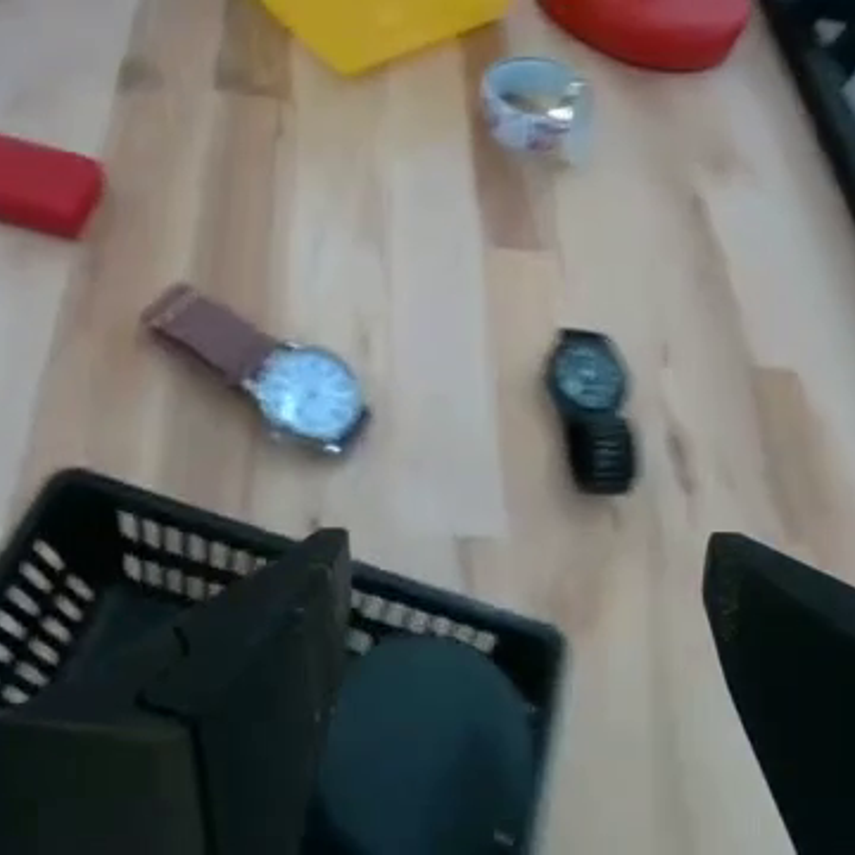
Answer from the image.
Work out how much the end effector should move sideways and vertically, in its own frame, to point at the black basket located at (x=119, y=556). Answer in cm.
11 cm to the left; 6 cm down
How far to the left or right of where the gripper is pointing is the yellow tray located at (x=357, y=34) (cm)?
7 cm to the left
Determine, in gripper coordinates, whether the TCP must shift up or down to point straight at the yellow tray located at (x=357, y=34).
up
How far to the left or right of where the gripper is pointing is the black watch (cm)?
4 cm to the right
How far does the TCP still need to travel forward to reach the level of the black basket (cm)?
11 cm
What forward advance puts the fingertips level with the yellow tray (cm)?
37 cm
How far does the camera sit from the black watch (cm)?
33 cm
